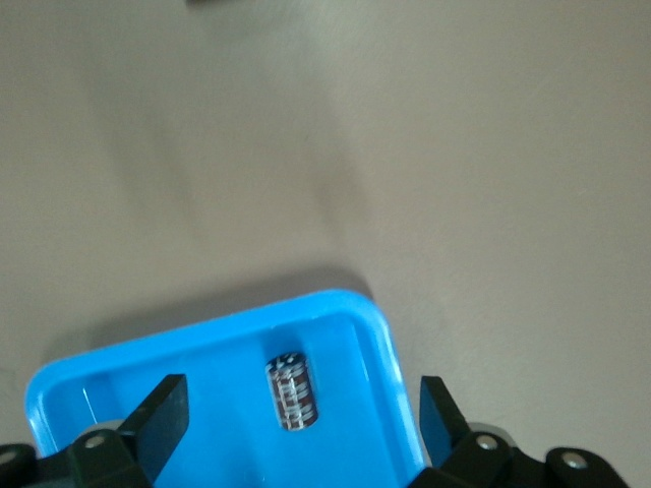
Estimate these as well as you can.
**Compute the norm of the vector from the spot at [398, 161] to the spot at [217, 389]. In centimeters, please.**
21.7

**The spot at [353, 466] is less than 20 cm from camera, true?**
no

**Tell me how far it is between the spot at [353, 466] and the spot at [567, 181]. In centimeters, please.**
26.5

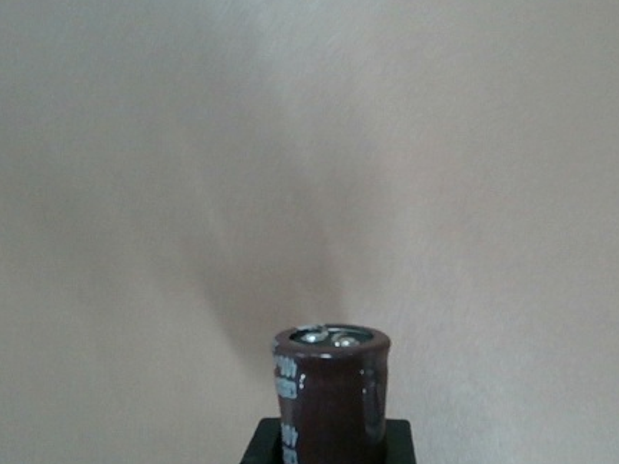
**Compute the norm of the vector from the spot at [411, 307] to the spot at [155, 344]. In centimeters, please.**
9.5

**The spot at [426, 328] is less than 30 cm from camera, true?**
yes

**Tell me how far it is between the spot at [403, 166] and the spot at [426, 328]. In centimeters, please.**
6.1

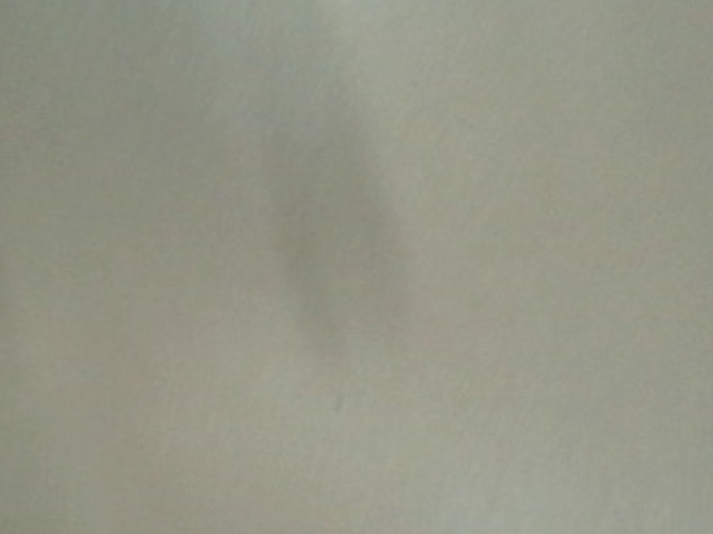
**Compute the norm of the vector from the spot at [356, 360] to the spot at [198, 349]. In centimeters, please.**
4.8

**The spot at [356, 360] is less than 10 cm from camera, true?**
no

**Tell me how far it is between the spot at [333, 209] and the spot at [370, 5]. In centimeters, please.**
5.9

